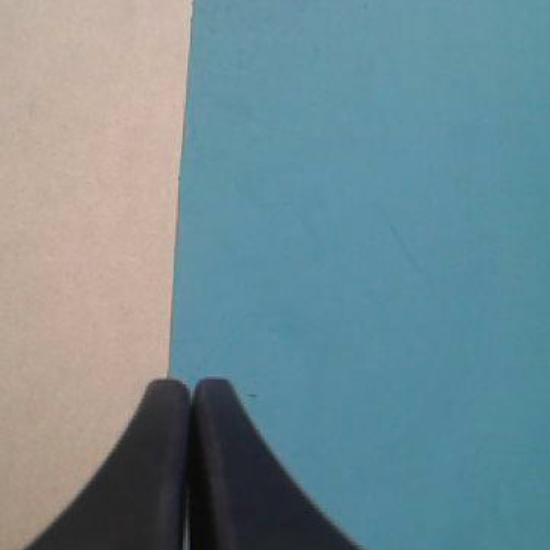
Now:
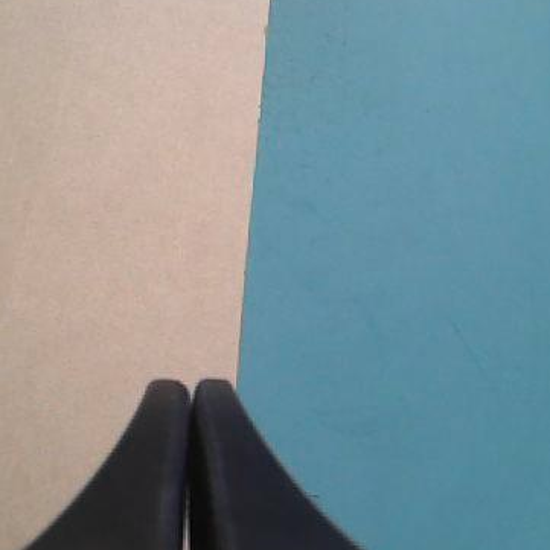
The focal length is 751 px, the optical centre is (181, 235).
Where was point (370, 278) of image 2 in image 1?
[308, 179]
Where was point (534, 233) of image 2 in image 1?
[471, 130]
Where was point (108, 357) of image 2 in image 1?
[39, 268]
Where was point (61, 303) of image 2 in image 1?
out of view
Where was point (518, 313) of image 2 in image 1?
[454, 209]
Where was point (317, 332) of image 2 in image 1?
[254, 236]
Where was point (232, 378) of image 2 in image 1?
[168, 284]
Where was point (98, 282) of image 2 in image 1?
[25, 192]
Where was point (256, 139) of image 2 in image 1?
[189, 38]
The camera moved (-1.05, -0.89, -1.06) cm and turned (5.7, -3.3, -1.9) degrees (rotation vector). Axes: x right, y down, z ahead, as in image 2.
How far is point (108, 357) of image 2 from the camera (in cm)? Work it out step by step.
Match in image 1: (39, 268)
Lens distortion: small
Corrected for the turn = (39, 268) rotated by (-5.7, 3.3, 1.9) degrees = (80, 339)
Shift in x = 80 - 108 = -28 px
Pixels from centre = 80 - 181 = -101 px
Depth = (focal length * move right - pixels from centre * move ahead) / shift = (751 * (-1.05) - (-101) * (-1.06)) / (-28) = (-788.55 - 107.06) / (-28) = -895.61 / (-28) = 32.0 cm
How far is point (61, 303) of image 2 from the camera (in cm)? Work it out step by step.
Match in image 1: out of view, so can't triangulate
Depth by eye: about 32.0 cm
